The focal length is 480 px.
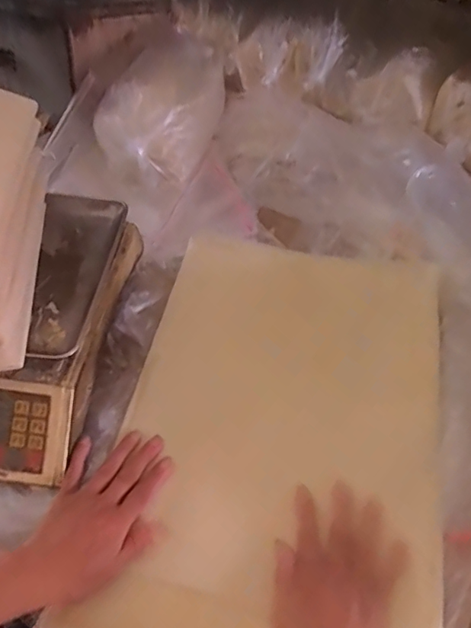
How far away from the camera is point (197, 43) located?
2.838ft

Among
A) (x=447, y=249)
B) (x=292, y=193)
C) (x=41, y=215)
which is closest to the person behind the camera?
(x=41, y=215)

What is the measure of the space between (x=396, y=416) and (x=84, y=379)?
0.332 metres

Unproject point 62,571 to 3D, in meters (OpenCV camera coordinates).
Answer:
(-0.141, 0.210, 0.394)

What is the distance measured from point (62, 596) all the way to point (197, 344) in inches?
10.91

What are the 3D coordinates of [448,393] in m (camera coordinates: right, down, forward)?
(0.234, 0.087, 0.530)

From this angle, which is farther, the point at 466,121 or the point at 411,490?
the point at 466,121

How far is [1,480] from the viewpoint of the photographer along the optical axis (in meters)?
0.465

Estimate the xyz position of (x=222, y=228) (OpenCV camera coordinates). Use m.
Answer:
(-0.019, -0.123, 0.696)

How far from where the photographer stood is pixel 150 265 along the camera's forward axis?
649 millimetres

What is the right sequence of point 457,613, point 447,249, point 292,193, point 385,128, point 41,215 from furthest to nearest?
point 385,128
point 292,193
point 447,249
point 41,215
point 457,613

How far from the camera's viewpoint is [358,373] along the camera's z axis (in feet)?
1.819

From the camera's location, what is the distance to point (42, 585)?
0.384 metres

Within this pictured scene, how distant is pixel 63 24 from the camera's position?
29.14 inches

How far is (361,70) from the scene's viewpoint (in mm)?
848

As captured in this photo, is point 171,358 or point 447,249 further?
point 447,249

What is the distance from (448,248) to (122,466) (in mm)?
505

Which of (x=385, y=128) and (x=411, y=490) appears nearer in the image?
(x=411, y=490)

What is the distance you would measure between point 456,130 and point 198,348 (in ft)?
1.892

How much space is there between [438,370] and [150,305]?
0.344 m

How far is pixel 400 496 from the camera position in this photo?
18.49 inches

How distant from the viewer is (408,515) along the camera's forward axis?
0.459 m

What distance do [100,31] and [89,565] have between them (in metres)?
0.779
